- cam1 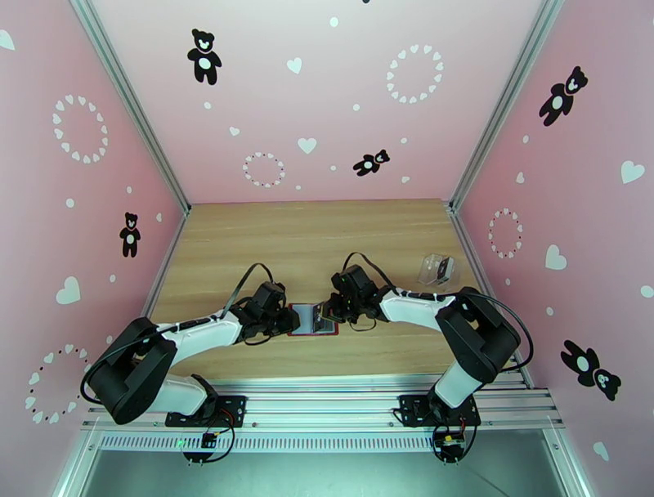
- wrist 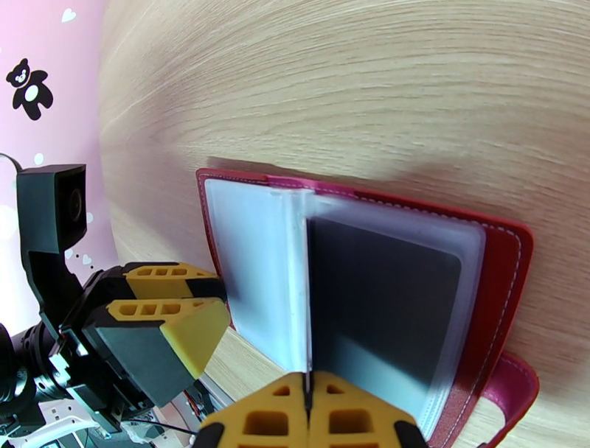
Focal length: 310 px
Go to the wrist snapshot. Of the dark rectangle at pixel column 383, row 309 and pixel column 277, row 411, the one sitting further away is the dark rectangle at pixel column 383, row 309.
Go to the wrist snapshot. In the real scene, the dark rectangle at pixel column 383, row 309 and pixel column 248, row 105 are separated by 102 millimeters, point to point.
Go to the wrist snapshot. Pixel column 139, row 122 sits 247 millimeters from the camera.
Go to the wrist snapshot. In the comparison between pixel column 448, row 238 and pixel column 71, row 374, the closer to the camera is pixel column 448, row 238.
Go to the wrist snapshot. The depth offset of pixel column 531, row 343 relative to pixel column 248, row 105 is -61 millimeters.
